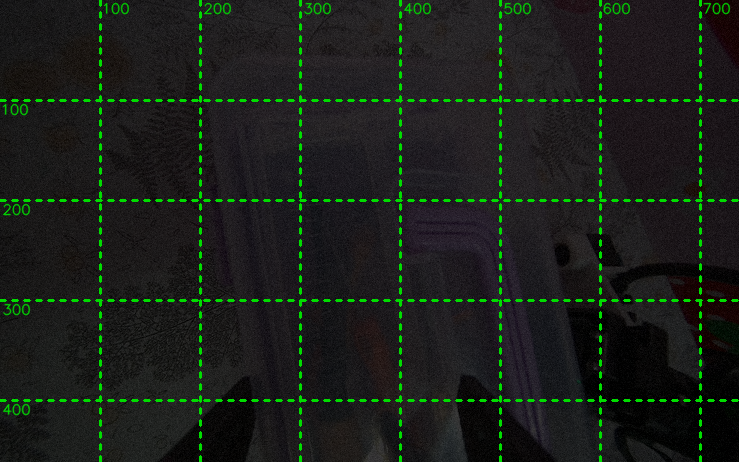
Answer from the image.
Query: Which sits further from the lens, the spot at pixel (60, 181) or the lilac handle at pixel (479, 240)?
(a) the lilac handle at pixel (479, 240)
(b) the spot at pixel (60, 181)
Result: b
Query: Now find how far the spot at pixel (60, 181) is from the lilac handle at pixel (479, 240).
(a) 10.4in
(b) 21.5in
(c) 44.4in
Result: a
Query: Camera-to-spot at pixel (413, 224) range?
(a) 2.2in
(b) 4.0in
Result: b
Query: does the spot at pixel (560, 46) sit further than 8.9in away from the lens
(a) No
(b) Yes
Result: b
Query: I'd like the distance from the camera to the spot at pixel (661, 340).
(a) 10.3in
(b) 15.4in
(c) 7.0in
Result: c
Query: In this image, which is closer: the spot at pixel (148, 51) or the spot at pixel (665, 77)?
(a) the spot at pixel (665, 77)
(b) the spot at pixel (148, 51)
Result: b
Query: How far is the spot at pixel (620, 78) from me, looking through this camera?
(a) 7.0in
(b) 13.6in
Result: b
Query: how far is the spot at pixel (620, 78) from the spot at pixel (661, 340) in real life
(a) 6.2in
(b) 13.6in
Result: b
